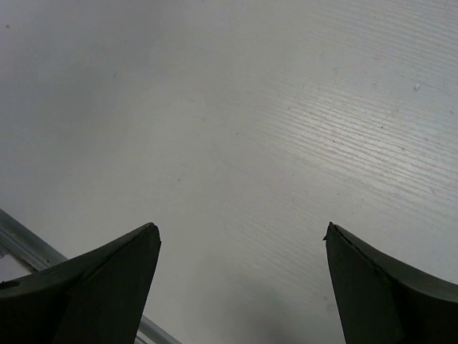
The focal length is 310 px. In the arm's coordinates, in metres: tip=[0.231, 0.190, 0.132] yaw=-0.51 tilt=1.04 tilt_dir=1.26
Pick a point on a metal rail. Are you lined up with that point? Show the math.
Metal rail: pixel (25, 247)
Going straight down, the gripper lands at: (294, 233)
Offset right in the image ~ -0.317 m
Offset up in the image ~ -0.017 m
Image right, in the arm's axes = (cos(yaw), sin(yaw)) = (cos(-0.51), sin(-0.51)) = (0.873, -0.488)
Image up, in the arm's axes = (-sin(yaw), cos(yaw)) = (0.488, 0.873)
Move = offset right * image right + offset up * image up = -0.317 * (0.873, -0.488) + (-0.017) * (0.488, 0.873) = (-0.285, 0.140) m
Goal = tip + move = (0.231, 0.190) + (-0.285, 0.140) = (-0.054, 0.330) m
Length of the move = sqrt((-0.285)**2 + 0.140**2) = 0.318 m
Lined up (within 0.02 m)? 0.318 >= 0.02, so no
